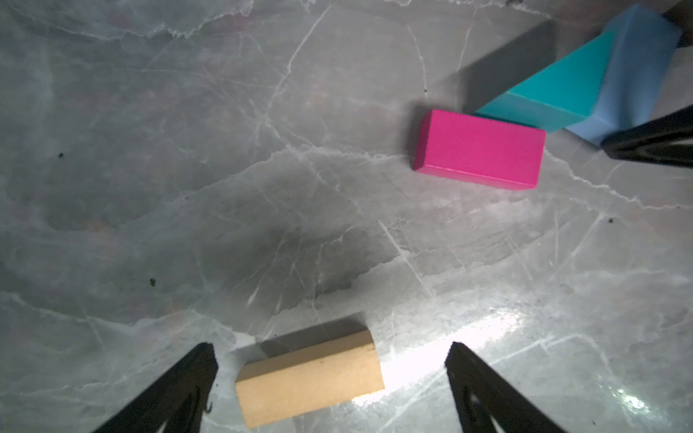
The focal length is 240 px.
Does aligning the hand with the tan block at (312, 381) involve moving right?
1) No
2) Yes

1) No

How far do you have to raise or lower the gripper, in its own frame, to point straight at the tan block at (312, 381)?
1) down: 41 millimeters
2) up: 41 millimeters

1) down: 41 millimeters

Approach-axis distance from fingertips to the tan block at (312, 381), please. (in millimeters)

14 millimeters

